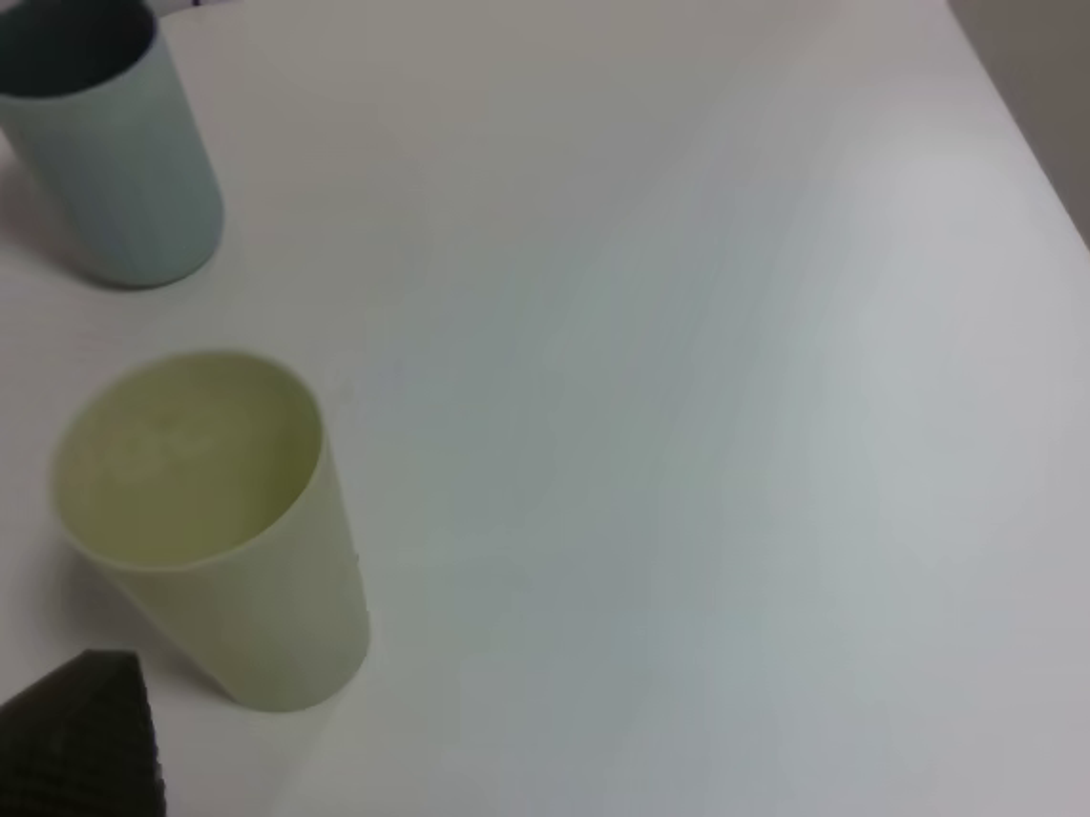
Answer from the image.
Plotting raw top-origin pixel (x, y) centers on a standard y-up chart, which point sits nearer the chart's top, the pale green cup seen at (193, 478) or the teal cup seen at (96, 113)?
the pale green cup
If detections are sorted by top-left-origin y in ascending order, which comes first, the teal cup seen at (96, 113) or the pale green cup seen at (193, 478)?
the teal cup
Which way, left or right, should the pale green cup seen at (193, 478) be pushed, as seen from the camera, to bring it to the middle of the picture?
right
For a narrow frame that holds only half the photo, right or left, which half should go in so the pale green cup seen at (193, 478) is included?
left
